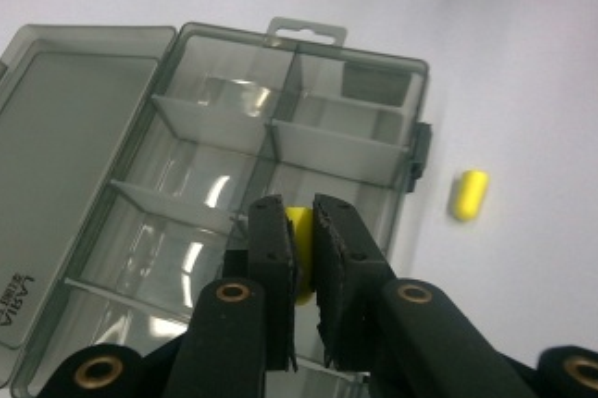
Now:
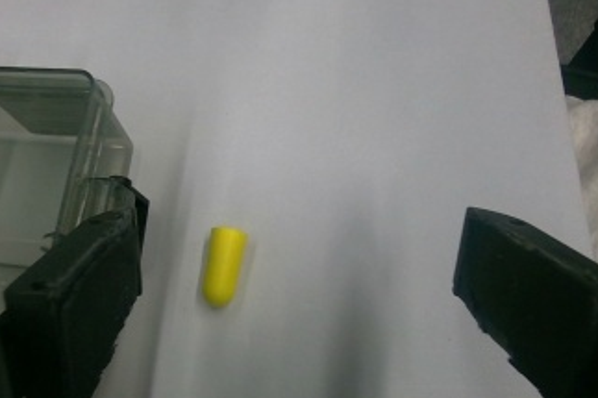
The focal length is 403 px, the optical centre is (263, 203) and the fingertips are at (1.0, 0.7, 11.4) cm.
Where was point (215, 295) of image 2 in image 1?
[465, 211]
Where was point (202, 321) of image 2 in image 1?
[448, 229]
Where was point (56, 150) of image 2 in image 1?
[352, 109]
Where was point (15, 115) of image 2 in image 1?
[345, 83]
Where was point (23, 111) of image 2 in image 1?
[353, 81]
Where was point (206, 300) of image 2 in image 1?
[454, 216]
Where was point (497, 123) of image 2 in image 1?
out of view
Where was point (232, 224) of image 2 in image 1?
[478, 170]
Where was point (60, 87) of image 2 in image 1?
[397, 69]
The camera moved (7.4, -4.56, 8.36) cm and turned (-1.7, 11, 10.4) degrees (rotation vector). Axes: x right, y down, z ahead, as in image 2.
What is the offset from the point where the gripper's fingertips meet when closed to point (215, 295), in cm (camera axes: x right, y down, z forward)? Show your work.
In image 1: (465, 211)
Lens distortion: small
Without the rotation = (465, 211) rotated by (1.7, -11, -10.4) degrees = (373, 172)
Parallax in x = 373 - 215 = 158 px
Pixels from centre = 373 - 263 = 110 px
Depth = (focal length * move right - pixels from centre * move ahead) / parallax = (403 * 7.4 - 110 * 8.36) / 158 = (2982.2 - 919.6) / 158 = 2062.6 / 158 = 13.1 cm
Right of the camera = (x - centre x) * depth / focal length = (215 - 263) * 13.1 / 403 = -1.6 cm
Down from the camera = (y - centre y) * depth / focal length = (295 - 203) * 13.1 / 403 = 3.0 cm
Offset = (right, down, depth) - fingertips = (-1.6, 3.0, 13.1) - (1.0, 0.7, 11.4) = (-2.6, 2.3, 1.7) cm
If I closed now, would that point be between the fingertips? no
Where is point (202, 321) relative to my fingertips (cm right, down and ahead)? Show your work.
In image 1: (448, 229)
Lens distortion: small
Without the rotation = (448, 229) rotated by (1.7, -11, -10.4) degrees = (362, 191)
Parallax in x = 362 - 202 = 160 px
Pixels from centre = 362 - 263 = 99 px
Depth = (focal length * move right - pixels from centre * move ahead) / parallax = (403 * 7.4 - 99 * 8.36) / 160 = (2982.2 - 827.64) / 160 = 2154.56 / 160 = 13.5 cm
Right of the camera = (x - centre x) * depth / focal length = (202 - 263) * 13.5 / 403 = -2.0 cm
Down from the camera = (y - centre y) * depth / focal length = (321 - 203) * 13.5 / 403 = 4.0 cm
Offset = (right, down, depth) - fingertips = (-2.0, 4.0, 13.5) - (1.0, 0.7, 11.4) = (-3.0, 3.3, 2.1) cm
If I closed now, would that point be between the fingertips? no
